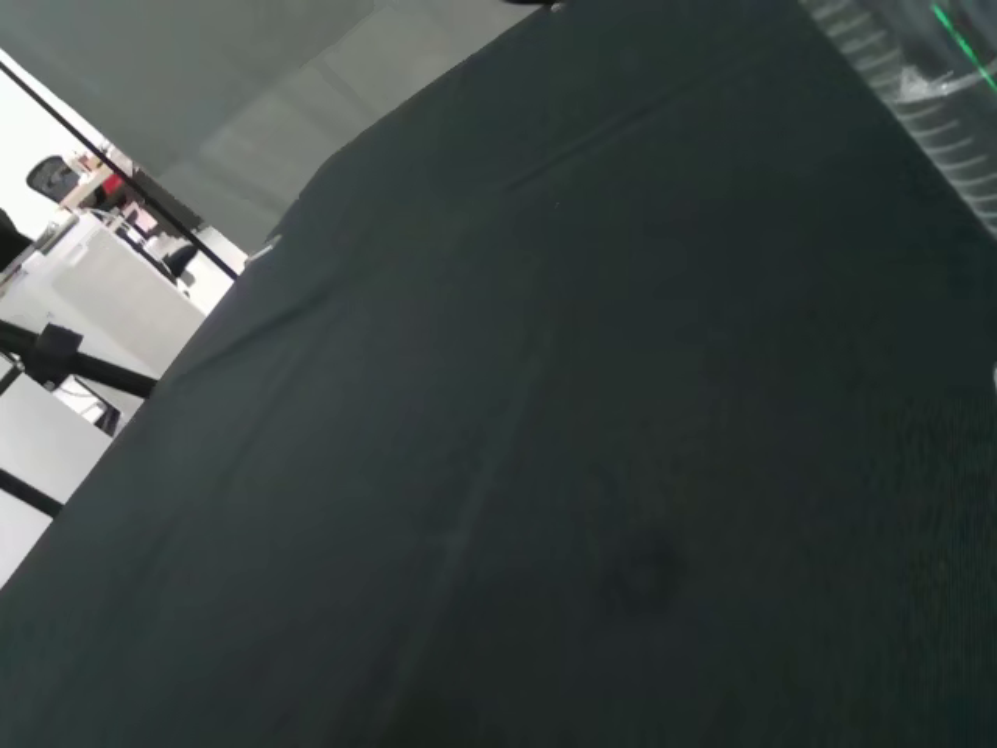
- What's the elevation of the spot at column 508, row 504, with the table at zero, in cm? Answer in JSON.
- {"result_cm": 0}
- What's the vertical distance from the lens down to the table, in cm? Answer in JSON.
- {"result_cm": 17}
